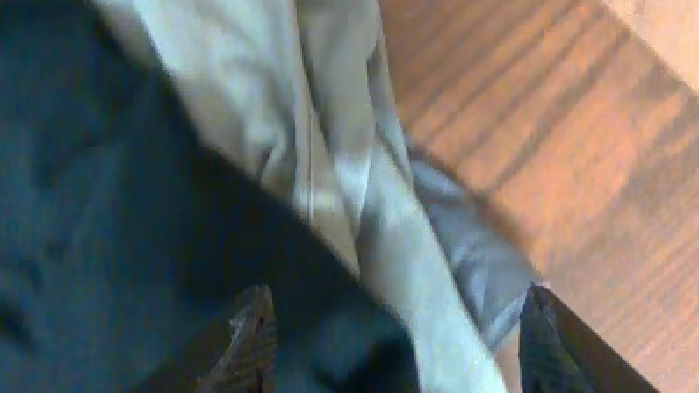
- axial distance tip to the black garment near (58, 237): 3 in
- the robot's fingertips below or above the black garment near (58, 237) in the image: below
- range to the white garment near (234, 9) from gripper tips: 6 in
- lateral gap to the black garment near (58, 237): left 4 in
